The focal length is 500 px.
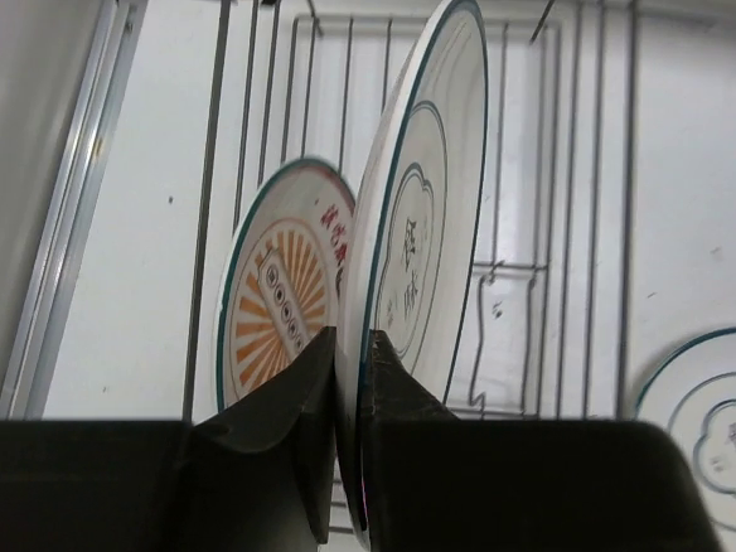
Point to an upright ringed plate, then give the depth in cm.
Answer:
(425, 217), 19.1 cm

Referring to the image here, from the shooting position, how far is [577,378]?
37.9cm

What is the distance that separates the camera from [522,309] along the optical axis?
1.268ft

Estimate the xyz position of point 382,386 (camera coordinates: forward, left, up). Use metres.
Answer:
(0.096, -0.003, -0.021)

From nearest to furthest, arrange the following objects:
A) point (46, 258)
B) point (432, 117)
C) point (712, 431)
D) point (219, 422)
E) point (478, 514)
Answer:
point (478, 514) < point (219, 422) < point (432, 117) < point (712, 431) < point (46, 258)

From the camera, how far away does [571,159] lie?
391 mm

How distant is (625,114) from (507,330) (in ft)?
0.643

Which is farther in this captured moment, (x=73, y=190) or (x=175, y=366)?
(x=73, y=190)

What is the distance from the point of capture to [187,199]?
0.416 meters

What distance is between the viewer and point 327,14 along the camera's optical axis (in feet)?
1.359

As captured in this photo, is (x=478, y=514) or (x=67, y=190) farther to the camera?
(x=67, y=190)

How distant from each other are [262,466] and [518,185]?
0.378 metres

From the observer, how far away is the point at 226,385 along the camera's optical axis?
194mm

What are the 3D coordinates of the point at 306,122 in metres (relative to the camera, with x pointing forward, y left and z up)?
(0.409, 0.050, 0.126)

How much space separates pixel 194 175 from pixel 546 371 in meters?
0.327

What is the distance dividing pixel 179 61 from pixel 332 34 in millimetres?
133

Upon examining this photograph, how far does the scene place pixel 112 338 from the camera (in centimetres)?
41.4

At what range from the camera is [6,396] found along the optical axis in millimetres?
439
